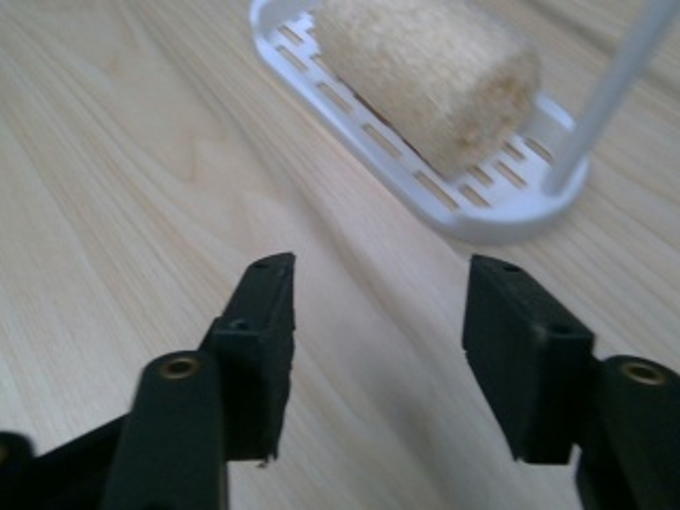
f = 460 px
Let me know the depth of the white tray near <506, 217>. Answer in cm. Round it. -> ~16 cm.
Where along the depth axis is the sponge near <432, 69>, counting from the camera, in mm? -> ~146 mm.
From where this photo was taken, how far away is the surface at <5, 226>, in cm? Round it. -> ~18 cm.
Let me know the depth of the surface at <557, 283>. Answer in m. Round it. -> ~0.16 m.
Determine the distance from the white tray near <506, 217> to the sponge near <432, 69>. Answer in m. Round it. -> ~0.05 m.
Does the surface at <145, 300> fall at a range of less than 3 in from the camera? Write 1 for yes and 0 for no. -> 0
